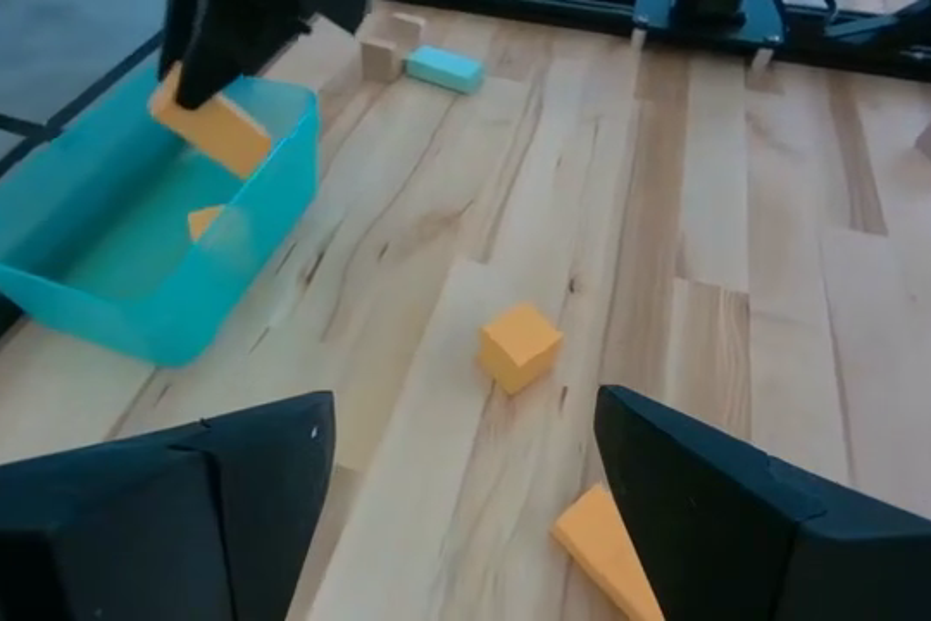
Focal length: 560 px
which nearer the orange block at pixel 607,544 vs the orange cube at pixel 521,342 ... The orange block.
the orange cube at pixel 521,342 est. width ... 4.2 centimeters.
